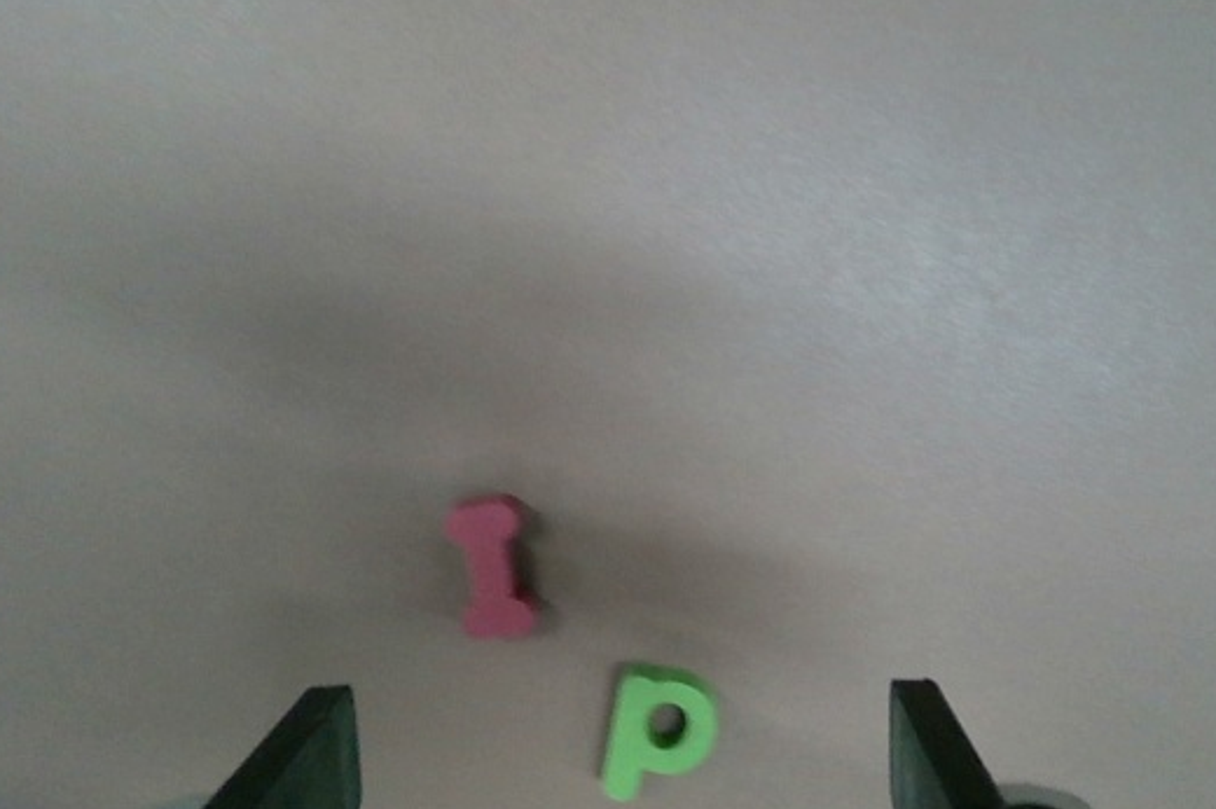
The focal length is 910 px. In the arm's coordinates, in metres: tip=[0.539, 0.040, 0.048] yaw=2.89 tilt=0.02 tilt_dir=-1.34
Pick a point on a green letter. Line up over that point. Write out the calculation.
Green letter: at (641, 749)
Going straight down, the gripper lands at: (640, 593)
Error right in the image ≈ 0.000 m
Error up in the image ≈ -0.036 m
Image right, in the arm's axes = (cos(yaw), sin(yaw)) = (cos(2.89), sin(2.89)) = (-0.969, 0.249)
Image up, in the arm's axes = (-sin(yaw), cos(yaw)) = (-0.249, -0.969)
Move = error right × image right + error up × image up = 0.000 × (-0.969, 0.249) + (-0.036) × (-0.249, -0.969) = (0.009, 0.035) m
New position = tip + move = (0.539, 0.040) + (0.009, 0.035) = (0.548, 0.075) m
Length of the move = √(0.009² + 0.035²) = 0.036 m
Lined up to begin with (within 0.02 m)? 0.036 ≥ 0.02, so no
